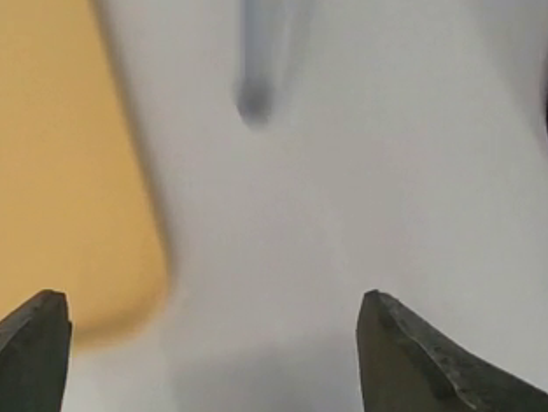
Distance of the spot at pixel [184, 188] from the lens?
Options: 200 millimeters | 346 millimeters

346 millimeters

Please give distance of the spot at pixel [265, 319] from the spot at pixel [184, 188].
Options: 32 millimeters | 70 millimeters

70 millimeters

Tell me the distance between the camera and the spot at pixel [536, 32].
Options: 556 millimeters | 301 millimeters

301 millimeters

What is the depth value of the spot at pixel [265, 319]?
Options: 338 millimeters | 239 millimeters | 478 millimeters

338 millimeters

